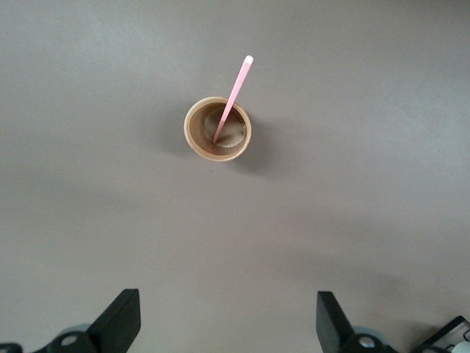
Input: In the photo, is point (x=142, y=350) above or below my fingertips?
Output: Point (x=142, y=350) appears below the fingertips in the photo.
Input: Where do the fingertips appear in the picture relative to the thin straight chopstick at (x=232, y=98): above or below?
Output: The fingertips appear below the thin straight chopstick at (x=232, y=98) in the picture.
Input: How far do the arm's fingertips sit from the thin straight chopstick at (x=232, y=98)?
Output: The straight-line distance between the gripper tips and the thin straight chopstick at (x=232, y=98) is 24.6 cm.
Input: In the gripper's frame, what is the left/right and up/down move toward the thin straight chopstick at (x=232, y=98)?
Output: To center the thin straight chopstick at (x=232, y=98) on the tool axis, the gripper moves 0.9 cm to the left and 14.1 cm up.
